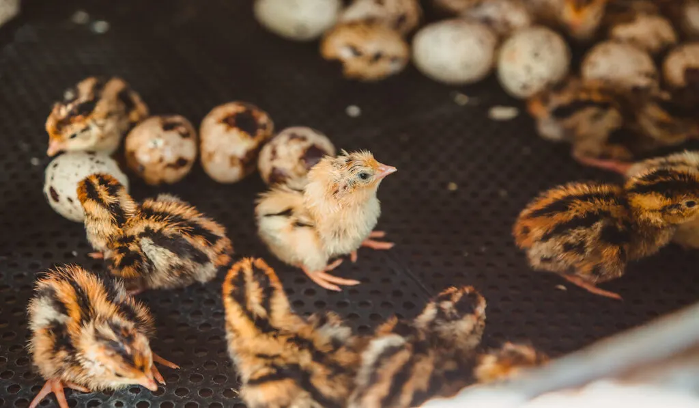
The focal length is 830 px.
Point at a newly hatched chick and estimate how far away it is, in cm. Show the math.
Location: (151, 236)
Edges: (78, 196), (224, 266)
Size in the image = √((224 - 78)² + (266 - 196)²) = 162 px
Actual size ≈ 5.1 cm
Distance = focal length · actual size / size in the image = 830 · 5.1 / 162 = 26.1 cm
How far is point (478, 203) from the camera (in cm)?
30.3
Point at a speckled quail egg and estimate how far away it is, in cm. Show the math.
Location: (454, 51)
Edges: (412, 51), (494, 50)
Size in the image = √((494 - 412)² + (51 - 50)²) = 82 px
Actual size ≈ 3.3 cm
Distance = focal length · actual size / size in the image = 830 · 3.3 / 82 = 33.4 cm
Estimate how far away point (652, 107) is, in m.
0.315
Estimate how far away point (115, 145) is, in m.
0.296
